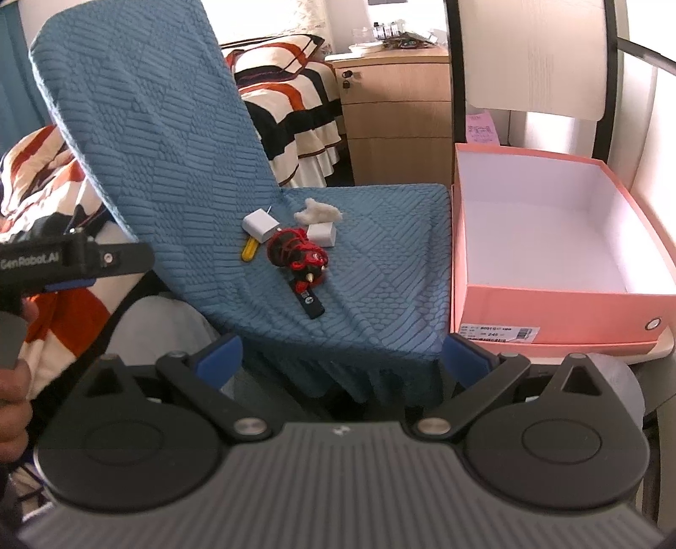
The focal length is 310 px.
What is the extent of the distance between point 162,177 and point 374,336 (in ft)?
1.220

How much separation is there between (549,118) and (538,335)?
875 mm

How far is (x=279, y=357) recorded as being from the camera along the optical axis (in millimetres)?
434

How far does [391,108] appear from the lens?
98.8cm

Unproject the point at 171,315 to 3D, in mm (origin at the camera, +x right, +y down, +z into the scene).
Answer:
(-230, 68, 365)

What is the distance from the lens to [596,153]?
17.14 inches

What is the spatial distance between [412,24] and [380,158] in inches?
25.86

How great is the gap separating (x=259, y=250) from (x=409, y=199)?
0.292 m

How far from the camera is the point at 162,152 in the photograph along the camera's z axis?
383 mm

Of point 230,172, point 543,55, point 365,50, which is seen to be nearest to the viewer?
point 543,55

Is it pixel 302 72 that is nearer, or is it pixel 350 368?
pixel 350 368

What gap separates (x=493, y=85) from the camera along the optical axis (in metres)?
0.415

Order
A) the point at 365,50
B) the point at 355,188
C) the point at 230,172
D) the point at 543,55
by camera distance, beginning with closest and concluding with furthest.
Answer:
the point at 543,55 < the point at 230,172 < the point at 355,188 < the point at 365,50

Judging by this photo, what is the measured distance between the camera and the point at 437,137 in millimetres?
1029

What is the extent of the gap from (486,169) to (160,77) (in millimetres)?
561

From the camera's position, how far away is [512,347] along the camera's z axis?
11.47 inches

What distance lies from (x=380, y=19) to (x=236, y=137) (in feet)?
3.369

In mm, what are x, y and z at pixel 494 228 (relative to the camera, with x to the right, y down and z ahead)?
(248, -61, 481)

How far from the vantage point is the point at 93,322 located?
0.325m

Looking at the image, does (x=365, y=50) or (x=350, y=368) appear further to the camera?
(x=365, y=50)

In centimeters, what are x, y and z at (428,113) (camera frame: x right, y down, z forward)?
(28.5, -52.3, 97.0)

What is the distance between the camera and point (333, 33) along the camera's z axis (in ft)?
3.649

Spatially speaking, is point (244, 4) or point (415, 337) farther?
point (244, 4)
